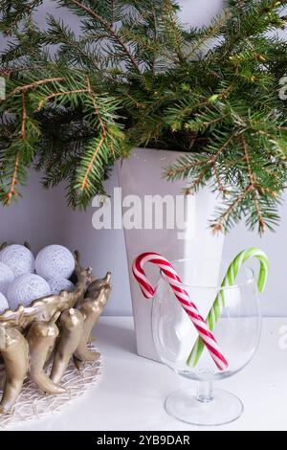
Question: How wide should I open the fingers to get around the red and white striped candy cane near (181,300)? I need it in millimetres.
Answer: 43 millimetres.

Question: Determine whether the white ceramic vase is narrower than 200 millimetres. True or false?
Answer: True.

Question: width check, the green and white striped candy cane near (221,294) vs 100 millimetres: is it wider
True or false?
Answer: False.

Question: Guess the length of the red and white striped candy cane near (181,300). I need it in millimetres.
Answer: 148 millimetres.

Question: If I set the white ball ornament near (27,290) beside the white ceramic vase, which one is bigger?
Answer: The white ceramic vase.

Question: The length of the green and white striped candy cane near (221,294) is what? I need it in millimetres.
Answer: 146 millimetres.

Question: how far is it the white ceramic vase near (164,238) to the green and white striped candy cane near (221,294)
I need it in millimetres.
Answer: 123 millimetres.

